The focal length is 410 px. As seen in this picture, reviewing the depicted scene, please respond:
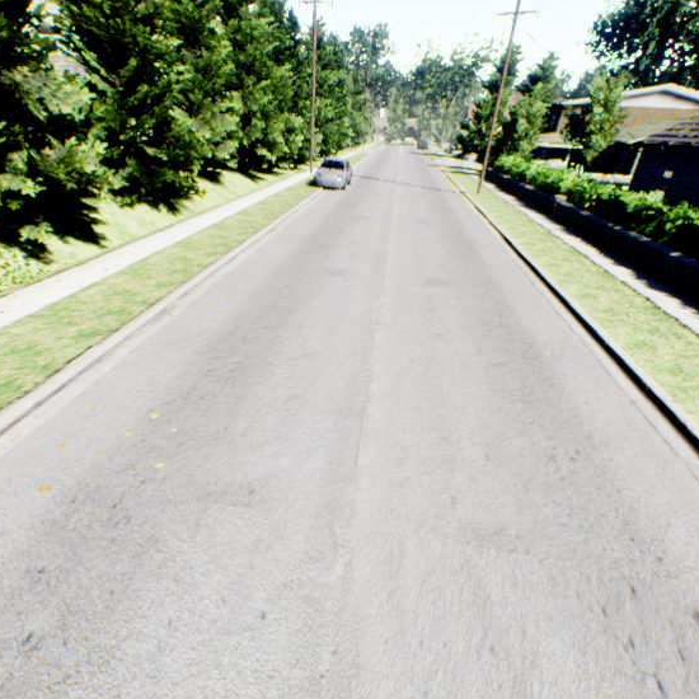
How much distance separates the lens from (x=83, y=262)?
33.5 feet

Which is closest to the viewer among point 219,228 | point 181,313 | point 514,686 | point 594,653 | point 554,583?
point 514,686

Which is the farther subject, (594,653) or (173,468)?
(173,468)

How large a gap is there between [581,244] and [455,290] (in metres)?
8.11

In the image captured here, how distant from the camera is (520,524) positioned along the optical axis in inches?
167

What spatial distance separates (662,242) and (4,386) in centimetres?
1847

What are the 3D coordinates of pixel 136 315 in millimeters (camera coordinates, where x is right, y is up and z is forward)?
(-4123, 647, 7653)

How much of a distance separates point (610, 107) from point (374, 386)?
39.1 metres

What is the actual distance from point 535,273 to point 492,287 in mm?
2278

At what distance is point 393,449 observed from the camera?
5070 millimetres

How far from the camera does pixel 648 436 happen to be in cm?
574

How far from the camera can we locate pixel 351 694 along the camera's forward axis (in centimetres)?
280

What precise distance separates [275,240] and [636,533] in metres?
12.3

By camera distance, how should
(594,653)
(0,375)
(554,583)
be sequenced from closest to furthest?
(594,653) → (554,583) → (0,375)

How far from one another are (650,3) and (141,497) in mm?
91377

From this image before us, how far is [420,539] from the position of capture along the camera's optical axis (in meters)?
3.97

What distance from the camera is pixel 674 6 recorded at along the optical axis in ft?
191

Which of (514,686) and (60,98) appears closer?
(514,686)

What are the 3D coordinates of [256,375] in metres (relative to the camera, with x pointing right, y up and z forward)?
(-1.48, -0.41, 6.31)

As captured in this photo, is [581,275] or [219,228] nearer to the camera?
[581,275]

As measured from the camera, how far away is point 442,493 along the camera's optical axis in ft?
14.8

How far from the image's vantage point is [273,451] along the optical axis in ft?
15.9

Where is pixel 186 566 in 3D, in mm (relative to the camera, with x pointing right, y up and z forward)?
(-1455, -1923, 3505)
